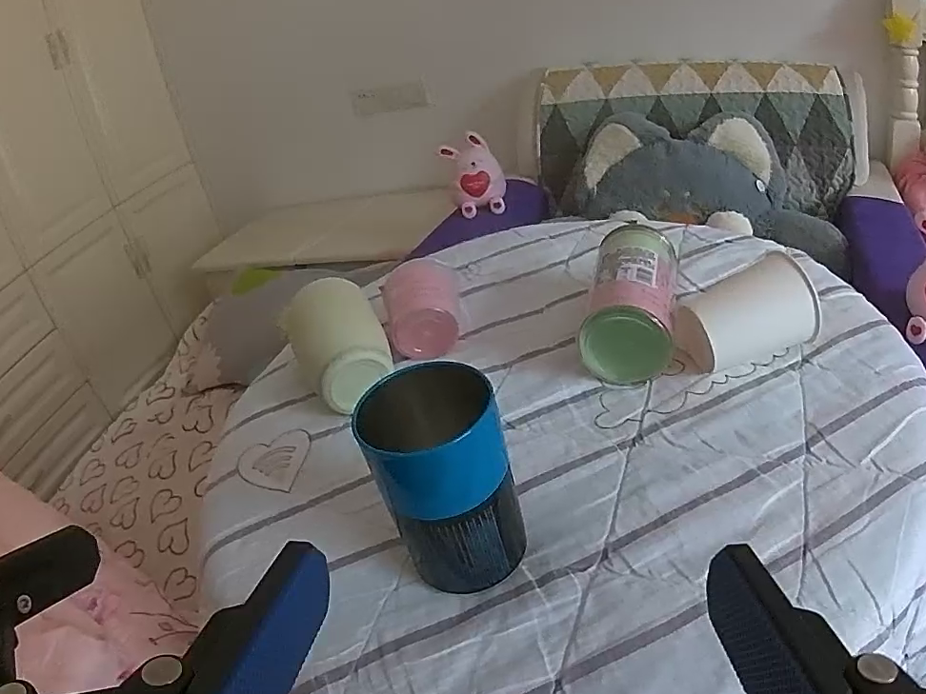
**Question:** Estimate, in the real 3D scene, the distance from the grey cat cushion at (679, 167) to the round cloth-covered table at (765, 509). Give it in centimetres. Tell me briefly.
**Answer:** Estimated: 84.9 cm.

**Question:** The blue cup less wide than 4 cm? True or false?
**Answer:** false

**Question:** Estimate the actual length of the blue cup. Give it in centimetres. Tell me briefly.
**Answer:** About 12.3 cm, I think.

